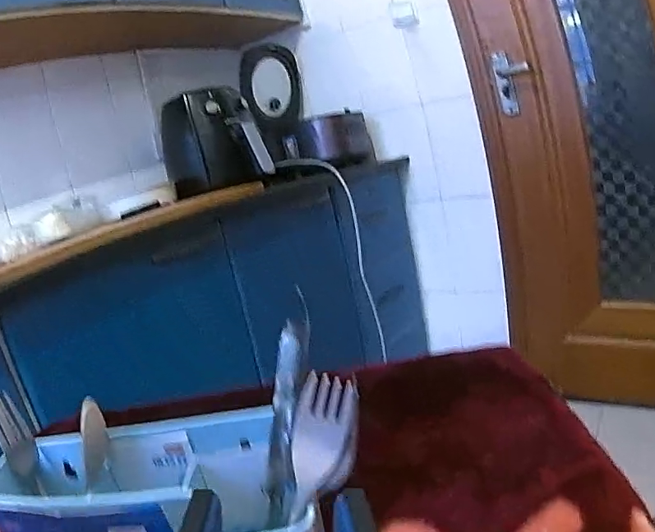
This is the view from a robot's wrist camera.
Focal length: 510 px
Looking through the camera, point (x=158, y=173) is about 4.7 feet away.
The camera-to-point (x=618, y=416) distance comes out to 4.2 feet.
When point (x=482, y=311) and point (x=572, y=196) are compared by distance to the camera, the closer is point (x=572, y=196).
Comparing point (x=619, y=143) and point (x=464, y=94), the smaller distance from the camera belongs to point (x=619, y=143).
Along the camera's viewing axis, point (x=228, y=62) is 5.5 feet out.
